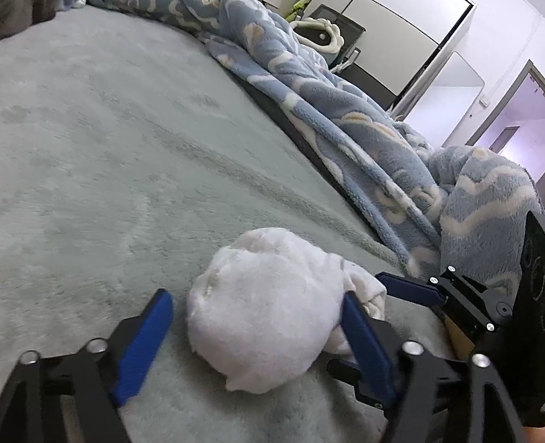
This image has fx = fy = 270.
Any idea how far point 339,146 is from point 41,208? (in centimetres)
Looks like 31.7 cm.
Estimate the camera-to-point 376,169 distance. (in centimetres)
Roughly 30.3 cm.
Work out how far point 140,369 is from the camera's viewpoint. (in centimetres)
The depth is 7.0 cm.
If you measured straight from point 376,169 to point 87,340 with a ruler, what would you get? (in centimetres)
Roughly 32.1 cm.
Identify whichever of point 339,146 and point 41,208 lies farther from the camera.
The more distant is point 339,146.
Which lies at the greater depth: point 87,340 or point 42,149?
Point 42,149 is further away.
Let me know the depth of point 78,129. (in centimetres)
Roughly 15.2 cm.
